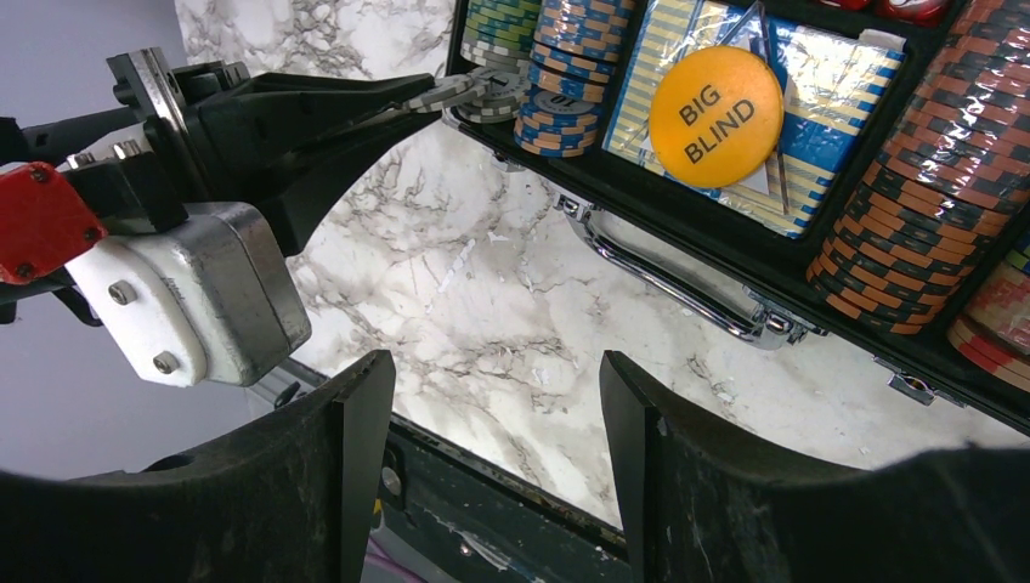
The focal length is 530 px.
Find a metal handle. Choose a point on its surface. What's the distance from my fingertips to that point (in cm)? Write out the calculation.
Where the fingertips would meet: pixel (499, 361), depth ≈ 14.9 cm
Metal handle: pixel (770, 328), depth ≈ 20.3 cm
Ahead = object depth - fingertip depth = 20.3 - 14.9 = 5.4 cm
Right of the fingertips ≈ 10.3 cm
Down from the fingertips ≈ -0.6 cm
Total distance = √(ahead² + right² + down²) = √(5.4² + 10.3² + (-0.6)²) = 11.6 cm
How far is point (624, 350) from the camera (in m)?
0.29
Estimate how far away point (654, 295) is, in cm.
26.8
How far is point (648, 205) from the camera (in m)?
0.21
